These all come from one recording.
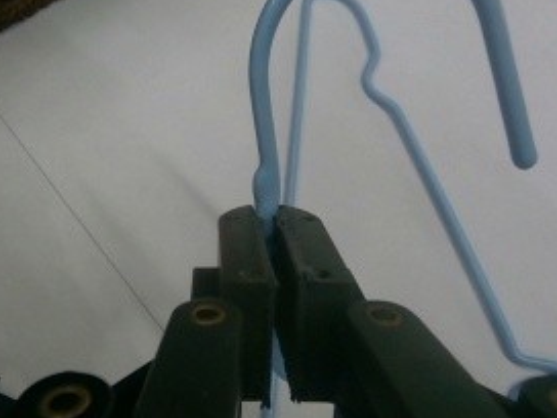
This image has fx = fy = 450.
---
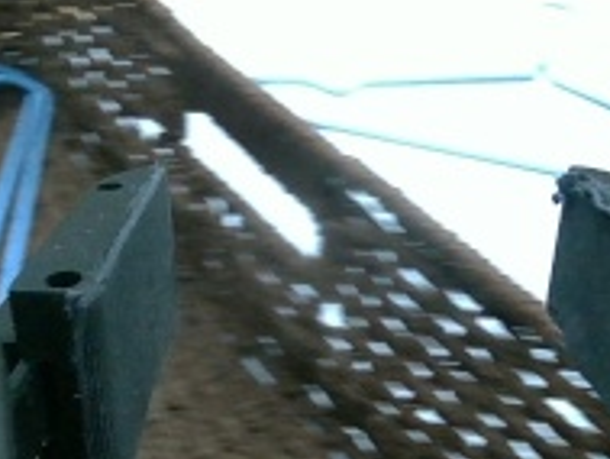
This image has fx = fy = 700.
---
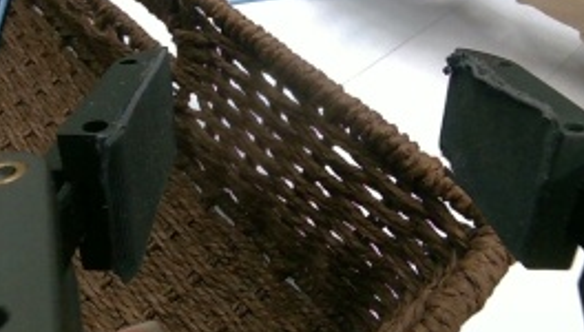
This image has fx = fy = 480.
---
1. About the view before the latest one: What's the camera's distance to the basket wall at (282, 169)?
The camera is 0.235 m from the basket wall at (282, 169).
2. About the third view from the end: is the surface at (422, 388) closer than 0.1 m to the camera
yep
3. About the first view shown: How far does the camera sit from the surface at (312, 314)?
I'd say 0.077 m.
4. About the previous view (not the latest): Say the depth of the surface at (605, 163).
That's 0.428 m.
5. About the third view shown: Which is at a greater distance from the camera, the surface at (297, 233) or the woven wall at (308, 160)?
The more distant is the surface at (297, 233).
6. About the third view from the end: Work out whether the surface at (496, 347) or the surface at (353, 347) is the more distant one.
The surface at (496, 347), I'd say.
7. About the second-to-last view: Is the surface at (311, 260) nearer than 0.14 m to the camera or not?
nope
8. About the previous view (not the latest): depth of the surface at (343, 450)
0.261 m, roughly.
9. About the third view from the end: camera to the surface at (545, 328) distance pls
It's 0.204 m away.
